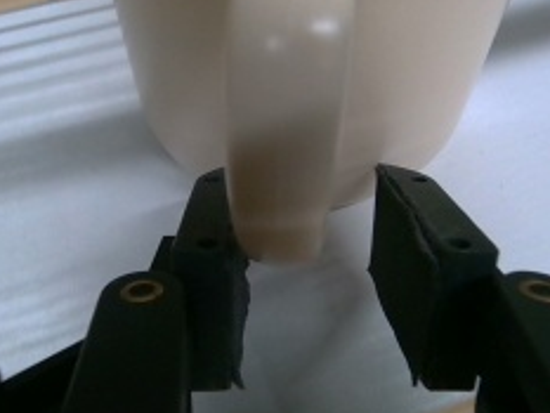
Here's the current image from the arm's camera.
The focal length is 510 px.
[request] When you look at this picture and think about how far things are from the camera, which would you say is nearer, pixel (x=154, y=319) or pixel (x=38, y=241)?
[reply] pixel (x=154, y=319)
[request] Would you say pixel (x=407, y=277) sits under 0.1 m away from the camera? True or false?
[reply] true
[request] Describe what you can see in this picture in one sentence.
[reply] A cream-coloured mug stands on a white surface, with its handle between the two black fingers of a gripper.
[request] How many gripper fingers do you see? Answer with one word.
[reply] Two
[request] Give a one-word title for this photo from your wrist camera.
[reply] Mug
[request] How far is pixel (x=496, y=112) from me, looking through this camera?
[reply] 0.142 m
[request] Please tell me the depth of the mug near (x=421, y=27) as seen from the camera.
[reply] 0.087 m
